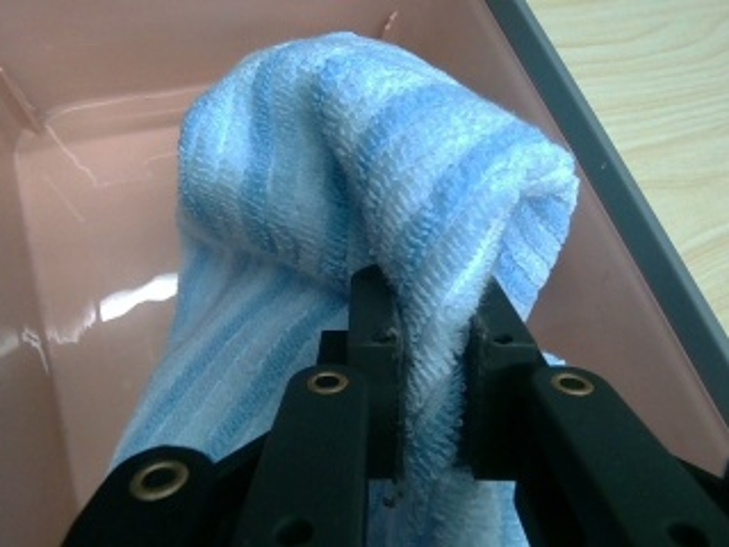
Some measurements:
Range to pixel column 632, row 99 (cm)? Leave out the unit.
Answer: 30.1
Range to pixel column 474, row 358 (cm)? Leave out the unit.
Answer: 8.0
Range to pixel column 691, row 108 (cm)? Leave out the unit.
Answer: 31.1
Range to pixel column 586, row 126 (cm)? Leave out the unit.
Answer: 16.1
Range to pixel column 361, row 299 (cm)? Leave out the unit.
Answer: 8.8
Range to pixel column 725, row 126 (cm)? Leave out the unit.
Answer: 31.1
